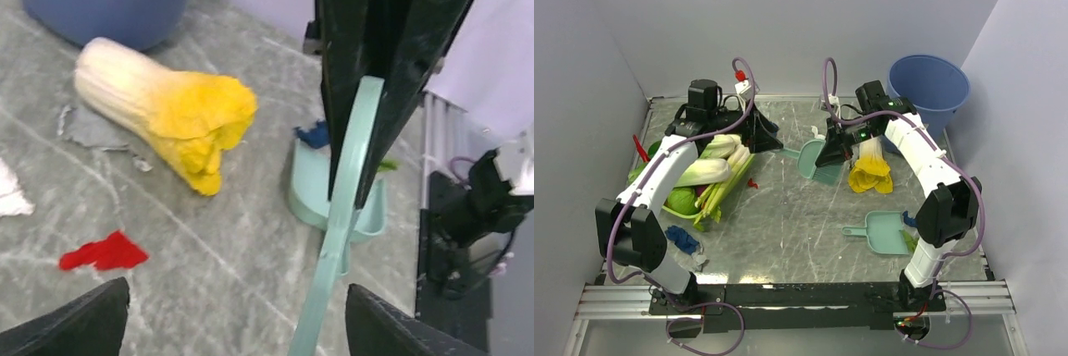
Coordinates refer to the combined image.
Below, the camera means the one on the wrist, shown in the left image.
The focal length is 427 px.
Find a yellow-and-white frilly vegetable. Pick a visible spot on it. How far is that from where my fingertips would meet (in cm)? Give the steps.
Where the fingertips would meet: pixel (236, 293), depth ≈ 14.9 cm
Yellow-and-white frilly vegetable: pixel (167, 103), depth ≈ 43.9 cm
Ahead = object depth − fingertip depth = 43.9 − 14.9 = 29.0 cm
Right of the fingertips ≈ -8.2 cm
Down from the fingertips ≈ -16.0 cm
Straight-line distance = √(ahead² + right² + down²) = √(29.0² + (-8.2)² + (-16.0)²) = 34.1 cm
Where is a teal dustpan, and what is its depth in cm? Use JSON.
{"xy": [336, 190], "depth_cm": 18.5}
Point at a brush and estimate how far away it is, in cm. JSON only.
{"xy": [336, 229], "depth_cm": 18.2}
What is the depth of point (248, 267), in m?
0.48
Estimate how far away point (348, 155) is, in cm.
18.7
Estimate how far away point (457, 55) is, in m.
0.70
